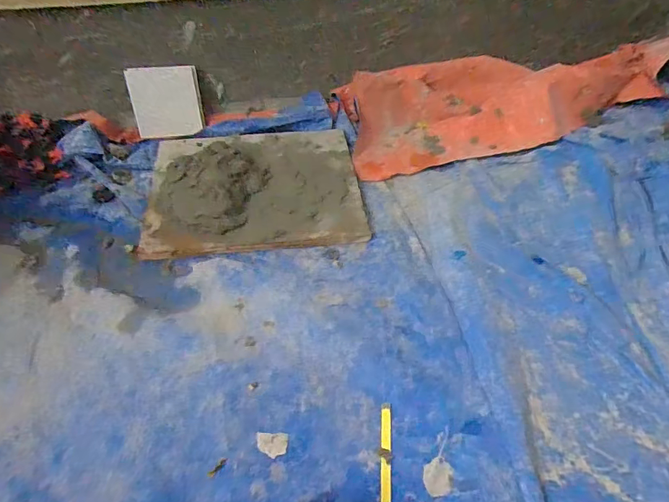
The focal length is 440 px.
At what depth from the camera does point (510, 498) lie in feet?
1.812

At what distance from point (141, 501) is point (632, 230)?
3.028ft

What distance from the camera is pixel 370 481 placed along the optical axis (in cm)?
57.8

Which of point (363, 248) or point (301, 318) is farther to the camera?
point (363, 248)

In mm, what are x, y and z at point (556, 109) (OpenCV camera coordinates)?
(521, -332, 1030)

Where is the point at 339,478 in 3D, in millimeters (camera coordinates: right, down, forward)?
(6, 302, 582)

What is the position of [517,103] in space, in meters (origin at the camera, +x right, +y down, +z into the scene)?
(0.428, -0.345, 1.026)

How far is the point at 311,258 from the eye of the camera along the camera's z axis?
0.797 metres

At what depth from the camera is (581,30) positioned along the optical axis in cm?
110.2

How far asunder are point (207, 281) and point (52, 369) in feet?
0.875

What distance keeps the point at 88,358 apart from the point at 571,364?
2.469 ft

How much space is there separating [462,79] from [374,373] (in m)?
0.768

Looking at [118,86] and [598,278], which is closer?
[598,278]

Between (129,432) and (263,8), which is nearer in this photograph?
(129,432)

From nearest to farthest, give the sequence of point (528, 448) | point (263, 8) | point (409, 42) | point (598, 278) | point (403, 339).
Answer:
point (528, 448)
point (403, 339)
point (598, 278)
point (263, 8)
point (409, 42)

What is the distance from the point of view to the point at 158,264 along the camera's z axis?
2.533 feet

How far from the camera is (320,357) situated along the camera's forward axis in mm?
679

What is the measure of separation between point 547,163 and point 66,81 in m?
1.060

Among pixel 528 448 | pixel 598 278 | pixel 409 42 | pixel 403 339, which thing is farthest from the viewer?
pixel 409 42

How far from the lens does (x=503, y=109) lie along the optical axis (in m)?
1.041

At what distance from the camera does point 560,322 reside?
0.723 meters

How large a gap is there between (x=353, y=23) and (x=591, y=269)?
2.439 ft

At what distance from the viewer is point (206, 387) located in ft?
2.153
